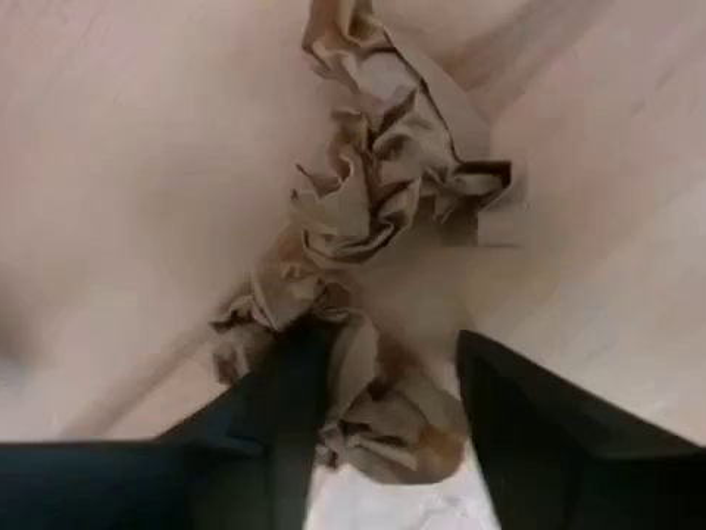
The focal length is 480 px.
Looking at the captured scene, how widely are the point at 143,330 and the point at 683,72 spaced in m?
0.12

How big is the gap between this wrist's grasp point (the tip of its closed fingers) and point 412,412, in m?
0.02

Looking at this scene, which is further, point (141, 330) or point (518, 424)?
point (141, 330)

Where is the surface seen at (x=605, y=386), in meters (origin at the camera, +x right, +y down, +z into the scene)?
(0.060, 0.029, 0.112)

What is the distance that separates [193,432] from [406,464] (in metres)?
0.05

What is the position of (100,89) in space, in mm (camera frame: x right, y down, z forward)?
(-47, -33, 89)

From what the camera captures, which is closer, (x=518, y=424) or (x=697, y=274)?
(x=518, y=424)

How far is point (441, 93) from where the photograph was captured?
80 mm

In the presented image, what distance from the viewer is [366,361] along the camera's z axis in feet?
0.30

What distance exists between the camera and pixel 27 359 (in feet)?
0.36

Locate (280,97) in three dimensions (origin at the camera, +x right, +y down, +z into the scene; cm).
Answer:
(-1.4, -3.1, 9.0)

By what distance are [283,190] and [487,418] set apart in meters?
0.06

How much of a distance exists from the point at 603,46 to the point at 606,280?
0.05 metres

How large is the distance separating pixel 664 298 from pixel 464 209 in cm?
5.2

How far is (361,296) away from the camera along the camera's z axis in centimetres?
9.8

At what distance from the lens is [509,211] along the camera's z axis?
0.10 meters

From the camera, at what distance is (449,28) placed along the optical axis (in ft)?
0.28

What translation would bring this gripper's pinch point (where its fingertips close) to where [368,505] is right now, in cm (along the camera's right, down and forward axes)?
(-0.6, 4.3, 1.6)

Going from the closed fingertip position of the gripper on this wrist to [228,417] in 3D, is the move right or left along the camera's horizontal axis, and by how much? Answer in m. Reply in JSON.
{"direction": "left", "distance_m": 0.027}

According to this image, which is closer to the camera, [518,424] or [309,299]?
[518,424]

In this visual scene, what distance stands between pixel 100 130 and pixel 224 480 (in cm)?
7.7

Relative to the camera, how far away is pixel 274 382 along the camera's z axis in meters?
0.07

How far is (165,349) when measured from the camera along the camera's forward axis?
0.11 m

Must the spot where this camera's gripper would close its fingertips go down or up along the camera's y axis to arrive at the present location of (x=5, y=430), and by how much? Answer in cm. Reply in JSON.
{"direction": "down", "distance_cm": 2.1}

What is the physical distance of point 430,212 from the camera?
91mm
